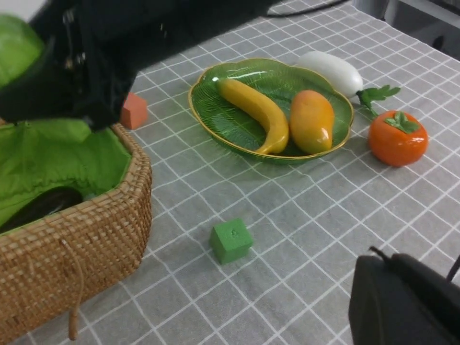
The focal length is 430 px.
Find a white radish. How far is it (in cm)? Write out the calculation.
Pixel: (329, 71)
Opposite edges: (305, 53), (364, 90)
Size in the image = √((364 - 305)² + (90 - 53)²) = 70 px
Physical size ≈ 12.5 cm
Distance from the camera = focal length · physical size / size in the image = 430 · 12.5 / 70 = 76.8 cm
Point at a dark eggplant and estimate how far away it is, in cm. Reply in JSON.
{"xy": [40, 209], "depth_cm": 46.7}
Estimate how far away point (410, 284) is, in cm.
9.9
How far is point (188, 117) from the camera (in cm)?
69.1
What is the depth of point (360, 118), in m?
0.737
